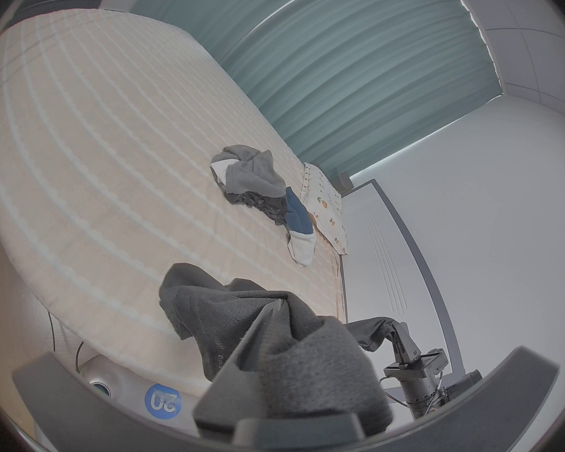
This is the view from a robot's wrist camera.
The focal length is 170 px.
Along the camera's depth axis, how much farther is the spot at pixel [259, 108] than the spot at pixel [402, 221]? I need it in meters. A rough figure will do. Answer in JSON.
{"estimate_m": 0.5}

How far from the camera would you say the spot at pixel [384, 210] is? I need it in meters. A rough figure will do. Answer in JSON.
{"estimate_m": 1.0}

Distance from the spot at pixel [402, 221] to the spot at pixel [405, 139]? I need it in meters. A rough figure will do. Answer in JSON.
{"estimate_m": 1.1}

